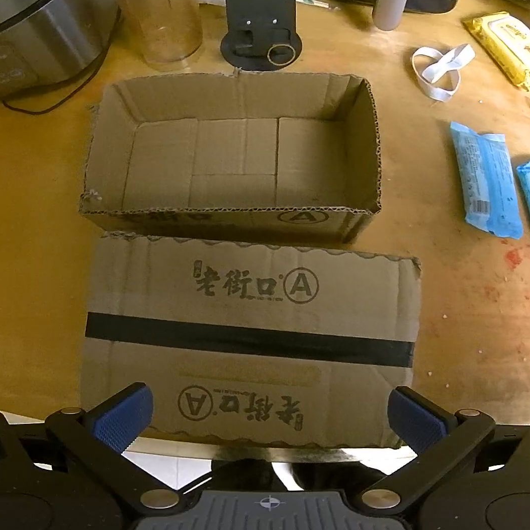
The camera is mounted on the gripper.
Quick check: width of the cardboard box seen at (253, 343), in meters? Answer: 0.127 m
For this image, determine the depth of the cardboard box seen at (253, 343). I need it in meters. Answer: 0.236 m
